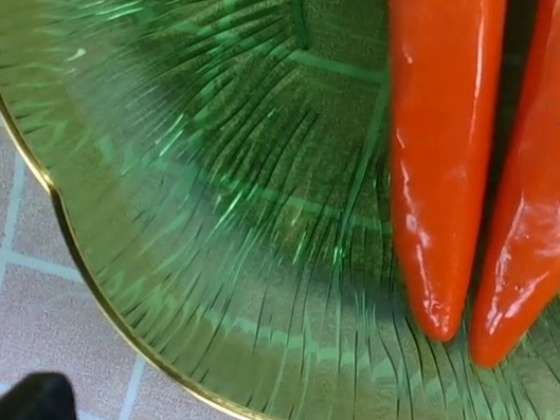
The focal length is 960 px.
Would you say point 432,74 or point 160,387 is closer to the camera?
point 432,74

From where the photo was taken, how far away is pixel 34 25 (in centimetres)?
24.9

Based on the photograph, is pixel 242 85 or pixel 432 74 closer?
pixel 432 74

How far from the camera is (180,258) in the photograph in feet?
0.860

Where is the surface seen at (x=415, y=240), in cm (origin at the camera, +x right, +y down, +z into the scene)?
(3.5, 0.8, 24.8)

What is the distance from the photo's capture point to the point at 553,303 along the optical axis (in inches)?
10.30

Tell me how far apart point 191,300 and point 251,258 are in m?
0.023

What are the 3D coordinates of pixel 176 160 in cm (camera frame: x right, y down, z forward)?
(-2.9, -1.4, 27.2)

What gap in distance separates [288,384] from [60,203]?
7.5 centimetres

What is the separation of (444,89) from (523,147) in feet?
0.082

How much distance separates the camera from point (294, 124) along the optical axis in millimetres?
272

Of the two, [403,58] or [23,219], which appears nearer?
[403,58]

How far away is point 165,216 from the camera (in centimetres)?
26.5

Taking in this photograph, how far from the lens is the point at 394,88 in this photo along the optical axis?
0.242 m

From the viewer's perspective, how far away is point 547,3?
0.231 meters

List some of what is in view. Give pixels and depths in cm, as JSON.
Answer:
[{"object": "carrots", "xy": [452, 57], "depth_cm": 23.3}]

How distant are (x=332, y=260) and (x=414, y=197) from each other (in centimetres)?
3.8

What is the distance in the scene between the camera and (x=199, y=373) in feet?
0.819
